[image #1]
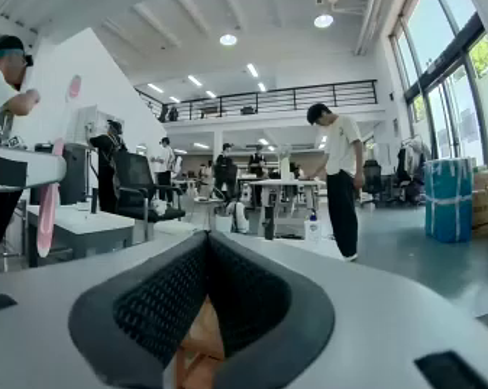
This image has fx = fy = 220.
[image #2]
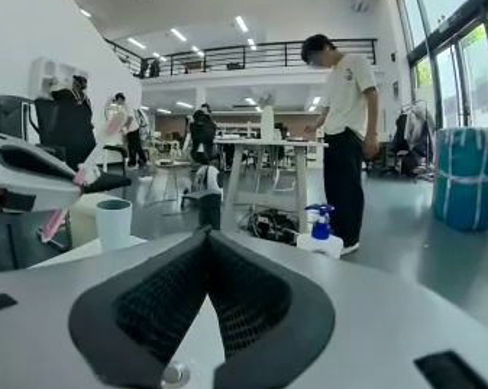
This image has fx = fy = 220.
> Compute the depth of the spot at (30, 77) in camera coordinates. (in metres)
2.00 m.
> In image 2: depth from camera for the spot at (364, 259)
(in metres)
1.50 m.
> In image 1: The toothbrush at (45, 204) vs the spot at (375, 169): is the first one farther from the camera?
No.
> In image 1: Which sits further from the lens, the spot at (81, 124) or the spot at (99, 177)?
The spot at (81, 124).
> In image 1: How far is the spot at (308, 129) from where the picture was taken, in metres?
6.43 m.
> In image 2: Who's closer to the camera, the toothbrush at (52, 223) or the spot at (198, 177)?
The toothbrush at (52, 223).
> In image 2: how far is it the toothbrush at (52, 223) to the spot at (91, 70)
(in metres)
4.60 m.
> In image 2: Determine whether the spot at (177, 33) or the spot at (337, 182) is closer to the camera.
The spot at (337, 182).
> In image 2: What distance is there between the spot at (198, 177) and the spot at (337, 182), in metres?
1.40 m.
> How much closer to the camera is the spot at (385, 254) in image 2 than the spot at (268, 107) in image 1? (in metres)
4.95 m.
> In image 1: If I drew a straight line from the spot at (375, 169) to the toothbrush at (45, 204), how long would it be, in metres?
6.43 m.
